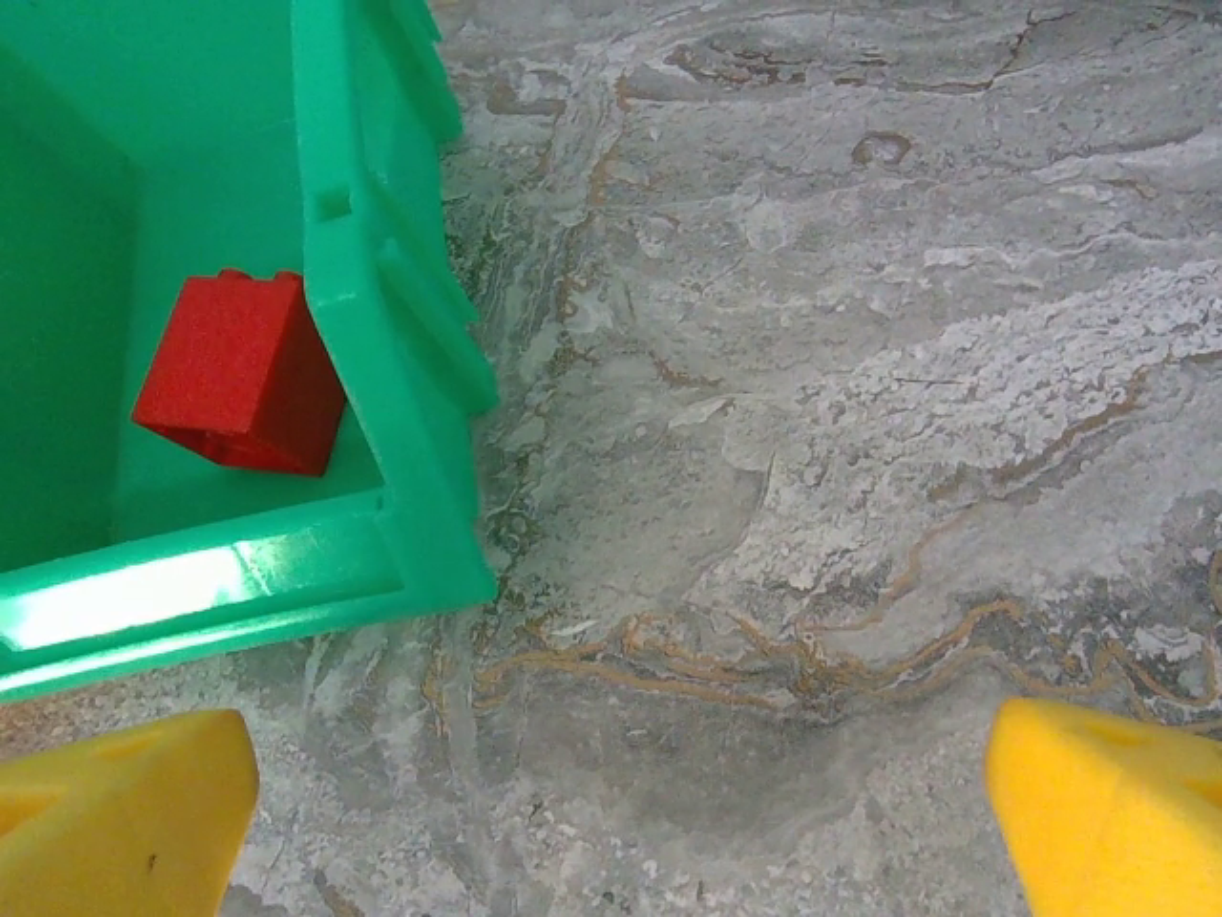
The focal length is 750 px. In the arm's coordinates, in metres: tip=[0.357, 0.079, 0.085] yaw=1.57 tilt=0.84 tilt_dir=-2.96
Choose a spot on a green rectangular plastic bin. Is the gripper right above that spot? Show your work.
Green rectangular plastic bin: at (193, 138)
Going straight down, the gripper lands at: (690, 747)
Gap right in the image ≈ -0.143 m
Gap up in the image ≈ 0.182 m
Image right, in the arm's axes = (cos(yaw), sin(yaw)) = (cos(1.57), sin(1.57)) = (0.001, 1.000)
Image up, in the arm's axes = (-sin(yaw), cos(yaw)) = (-1.000, 0.001)
Move = gap right × image right + gap up × image up = -0.143 × (0.001, 1.000) + 0.182 × (-1.000, 0.001) = (-0.182, -0.143) m
New position = tip + move = (0.357, 0.079) + (-0.182, -0.143) = (0.175, -0.064) m
Distance to move = √((-0.182)² + (-0.143)²) = 0.231 m
Lined up (within 0.02 m)? 0.231 ≥ 0.02, so no
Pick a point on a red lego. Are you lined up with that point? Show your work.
Red lego: at (243, 390)
Going straight down, the gripper lands at: (690, 747)
Gap right in the image ≈ -0.090 m
Gap up in the image ≈ 0.076 m
Image right, in the arm's axes = (cos(yaw), sin(yaw)) = (cos(1.57), sin(1.57)) = (0.001, 1.000)
Image up, in the arm's axes = (-sin(yaw), cos(yaw)) = (-1.000, 0.001)
Move = gap right × image right + gap up × image up = -0.090 × (0.001, 1.000) + 0.076 × (-1.000, 0.001) = (-0.076, -0.090) m
New position = tip + move = (0.357, 0.079) + (-0.076, -0.090) = (0.281, -0.011) m
Distance to move = √((-0.076)² + (-0.090)²) = 0.118 m
Lined up (within 0.02 m)? 0.118 ≥ 0.02, so no
